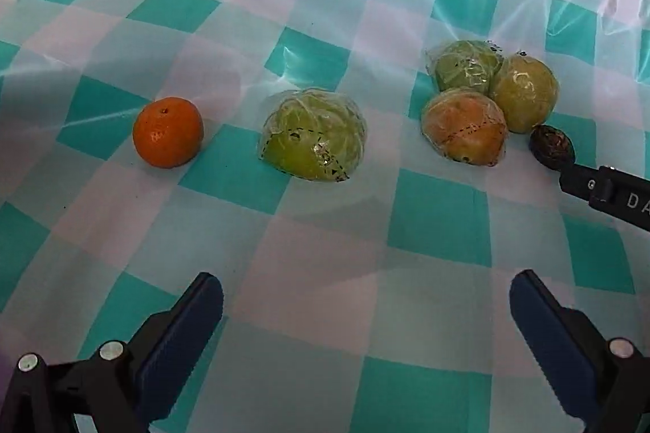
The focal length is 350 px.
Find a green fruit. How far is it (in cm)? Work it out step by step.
Pixel: (313, 135)
Endpoints: (265, 122), (363, 146)
Size in the image = √((363 − 265)² + (146 − 122)²) = 101 px
Physical size ≈ 5.5 cm
Distance from the camera = focal length × physical size / size in the image = 350 × 5.5 / 101 = 19.1 cm
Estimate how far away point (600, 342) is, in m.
0.064
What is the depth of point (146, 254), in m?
0.135
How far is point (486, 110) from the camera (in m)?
0.218
